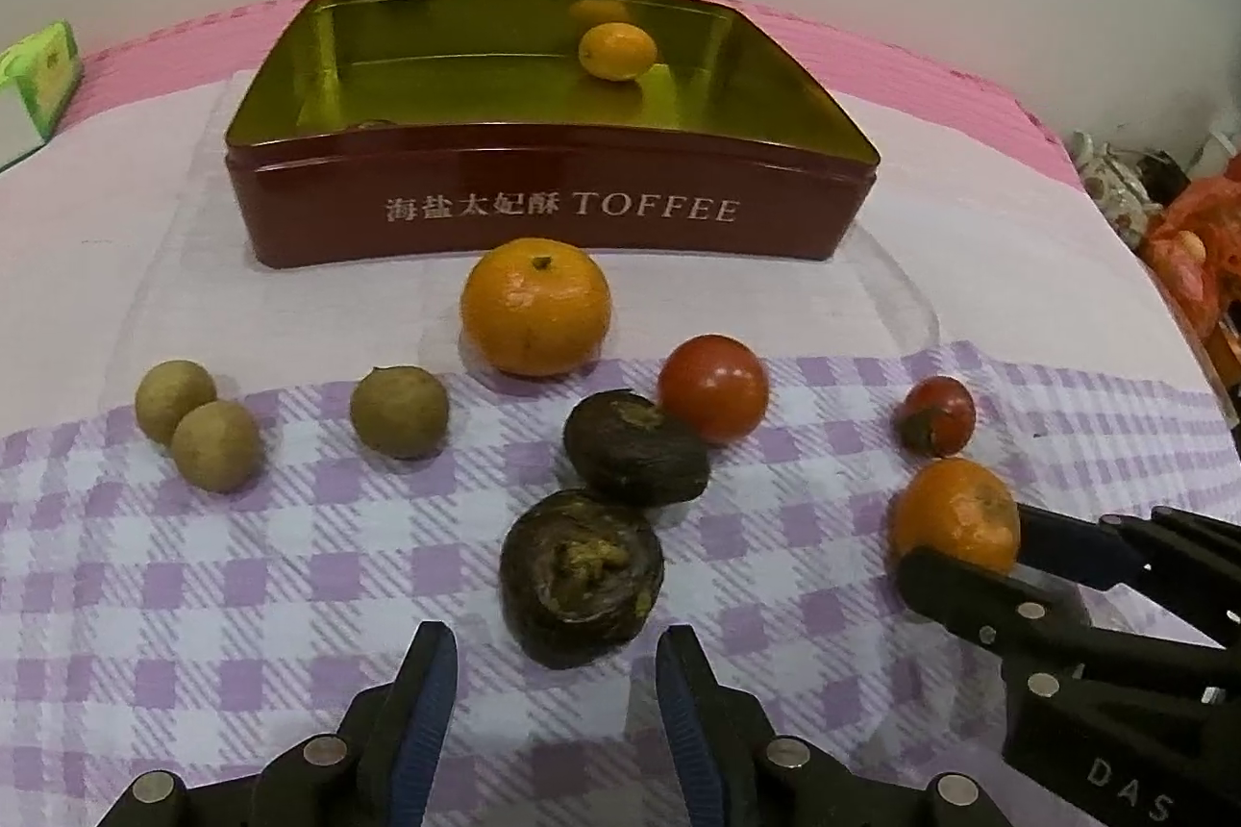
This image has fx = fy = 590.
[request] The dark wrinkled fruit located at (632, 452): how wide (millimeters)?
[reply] 37 mm
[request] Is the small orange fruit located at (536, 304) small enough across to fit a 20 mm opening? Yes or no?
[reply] No
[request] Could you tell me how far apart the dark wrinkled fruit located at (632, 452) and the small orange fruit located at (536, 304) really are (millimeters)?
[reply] 46 mm
